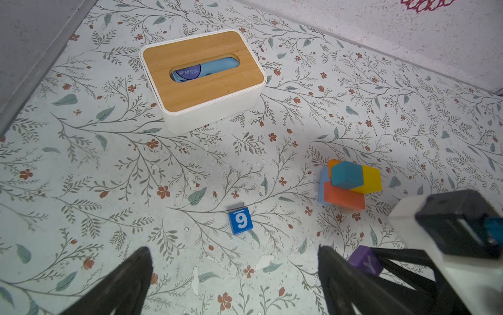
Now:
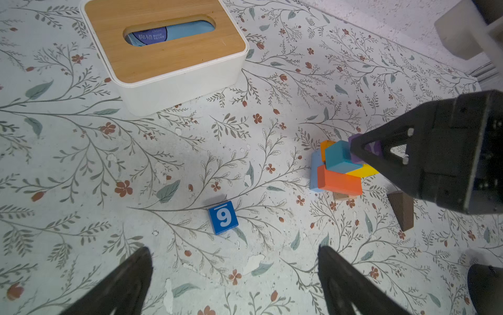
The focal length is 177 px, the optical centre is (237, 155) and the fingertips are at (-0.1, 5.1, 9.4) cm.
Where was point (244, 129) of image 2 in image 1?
[260, 146]
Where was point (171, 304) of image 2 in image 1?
[197, 287]
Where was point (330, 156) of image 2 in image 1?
[336, 173]
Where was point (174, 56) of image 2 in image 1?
[206, 89]
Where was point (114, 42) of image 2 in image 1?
[163, 80]
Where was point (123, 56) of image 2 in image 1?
[169, 91]
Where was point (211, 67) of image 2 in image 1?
[235, 97]
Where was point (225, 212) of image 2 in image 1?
[242, 216]
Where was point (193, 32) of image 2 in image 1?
[221, 67]
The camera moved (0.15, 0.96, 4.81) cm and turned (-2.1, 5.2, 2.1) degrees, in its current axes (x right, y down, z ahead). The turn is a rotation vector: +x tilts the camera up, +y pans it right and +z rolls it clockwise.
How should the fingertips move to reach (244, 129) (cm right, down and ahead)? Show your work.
Same point in image 1: (260, 146)
Lens distortion: small, but non-square pixels can throw off triangulation
Estimated depth ≈ 27.5 cm
Right of the camera ≈ 1.2 cm
Down from the camera ≈ -3.9 cm
Offset = (right, down, depth) - fingertips = (1.2, -3.9, 27.5) - (-0.1, 5.1, 9.4) = (1.3, -9.0, 18.1) cm
Between the fingers? no
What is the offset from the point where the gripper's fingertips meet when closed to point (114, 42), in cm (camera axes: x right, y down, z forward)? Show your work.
Same point in image 1: (163, 80)
Lens distortion: small
Corrected for the turn = (163, 80) rotated by (2.1, -5.2, -2.1) degrees = (139, 72)
Disparity in y = 72 - 42 = 30 px
Pixels from centre = 72 - 155 = -83 px
Depth = (focal length · move down - pixels from centre · move ahead) / disparity = (177 · 0.96 - (-83) · 4.81) / 30 = (169.92 - (-399.23)) / 30 = 569.15 / 30 = 19.0 cm
Right of the camera ≈ -13.2 cm
Down from the camera ≈ -11.4 cm
Offset = (right, down, depth) - fingertips = (-13.2, -11.4, 19.0) - (-0.1, 5.1, 9.4) = (-13.1, -16.5, 9.6) cm
Between the fingers? no
